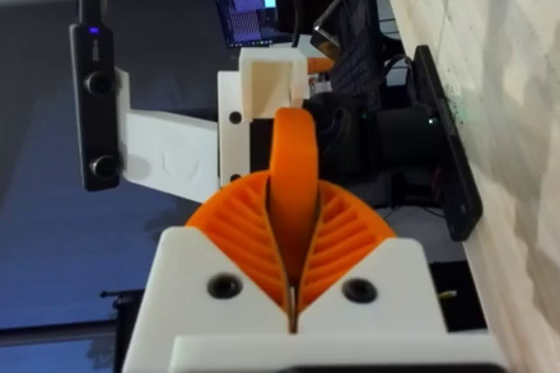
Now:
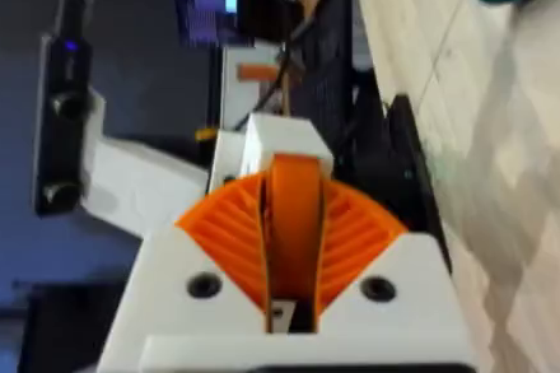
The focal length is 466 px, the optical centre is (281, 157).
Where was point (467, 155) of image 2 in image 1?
[481, 86]
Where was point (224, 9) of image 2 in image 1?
[264, 6]
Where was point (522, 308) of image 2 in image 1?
[543, 222]
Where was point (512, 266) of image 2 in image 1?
[531, 180]
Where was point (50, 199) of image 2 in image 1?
[94, 171]
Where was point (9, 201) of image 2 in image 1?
[91, 215]
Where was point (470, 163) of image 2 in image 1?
[485, 93]
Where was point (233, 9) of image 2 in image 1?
[272, 5]
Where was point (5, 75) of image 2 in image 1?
[75, 100]
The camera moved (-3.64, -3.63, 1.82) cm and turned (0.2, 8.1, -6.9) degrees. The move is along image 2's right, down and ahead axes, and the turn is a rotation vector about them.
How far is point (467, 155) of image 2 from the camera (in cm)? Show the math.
In image 1: (481, 86)
Lens distortion: small
With the camera's turn undone = (481, 86) rotated by (-0.2, -8.1, 6.9) degrees = (414, 111)
Disparity in x = 414 - 467 = -53 px
Pixels from centre = 414 - 281 = 133 px
Depth = (focal length × move right - pixels from centre × move ahead) / disparity = (466 × (-3.64) - 133 × 1.82) / (-53) = (-1696.24 - 242.06) / (-53) = -1938.3 / (-53) = 36.6 cm
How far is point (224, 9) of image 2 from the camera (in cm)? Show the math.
In image 1: (264, 6)
Lens distortion: small
With the camera's turn undone = (264, 6) rotated by (-0.2, -8.1, 6.9) degrees = (216, 1)
Disparity in x = 216 - 224 = -8 px, too small to triangulate
Estimated depth ≈ 183.8 cm
